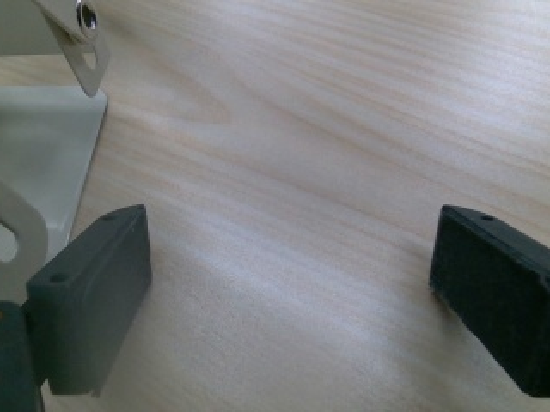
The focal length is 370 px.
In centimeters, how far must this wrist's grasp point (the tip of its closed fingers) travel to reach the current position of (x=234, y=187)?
2.2

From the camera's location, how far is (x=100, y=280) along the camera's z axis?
0.205 feet

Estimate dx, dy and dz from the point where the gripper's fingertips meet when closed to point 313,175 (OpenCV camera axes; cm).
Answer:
(0.9, -1.6, 1.0)

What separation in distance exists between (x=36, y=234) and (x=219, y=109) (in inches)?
3.09

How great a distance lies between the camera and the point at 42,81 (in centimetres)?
14.0

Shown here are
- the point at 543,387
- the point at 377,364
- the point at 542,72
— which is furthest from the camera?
the point at 542,72

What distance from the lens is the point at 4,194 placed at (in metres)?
0.072

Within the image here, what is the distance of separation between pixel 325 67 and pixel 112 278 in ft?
0.380

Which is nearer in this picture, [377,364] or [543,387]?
[543,387]

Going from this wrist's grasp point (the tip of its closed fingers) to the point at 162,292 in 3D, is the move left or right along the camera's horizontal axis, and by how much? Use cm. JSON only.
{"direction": "left", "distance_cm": 3.5}

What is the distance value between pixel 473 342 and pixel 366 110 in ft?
0.269

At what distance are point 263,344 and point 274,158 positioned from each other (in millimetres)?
59

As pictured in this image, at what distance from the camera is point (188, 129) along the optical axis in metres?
0.131

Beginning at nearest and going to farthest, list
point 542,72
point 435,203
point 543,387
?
point 543,387, point 435,203, point 542,72

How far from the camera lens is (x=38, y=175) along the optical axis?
0.119m

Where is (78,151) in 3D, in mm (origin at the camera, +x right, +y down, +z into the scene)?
(-67, -19, 124)

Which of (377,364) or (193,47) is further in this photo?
(193,47)

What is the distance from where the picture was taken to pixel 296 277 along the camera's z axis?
0.350 ft

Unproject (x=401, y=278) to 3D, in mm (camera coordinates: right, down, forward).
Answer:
(36, 21, 107)

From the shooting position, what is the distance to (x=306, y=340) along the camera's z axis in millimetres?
98

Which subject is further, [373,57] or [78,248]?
[373,57]

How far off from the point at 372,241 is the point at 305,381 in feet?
0.145

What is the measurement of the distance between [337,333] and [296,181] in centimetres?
4.9

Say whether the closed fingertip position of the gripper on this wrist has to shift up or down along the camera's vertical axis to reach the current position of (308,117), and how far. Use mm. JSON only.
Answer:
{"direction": "up", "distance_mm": 38}

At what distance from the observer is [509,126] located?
0.136 metres

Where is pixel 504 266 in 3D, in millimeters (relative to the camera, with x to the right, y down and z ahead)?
(43, 11, 72)

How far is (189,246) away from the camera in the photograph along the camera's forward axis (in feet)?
0.360
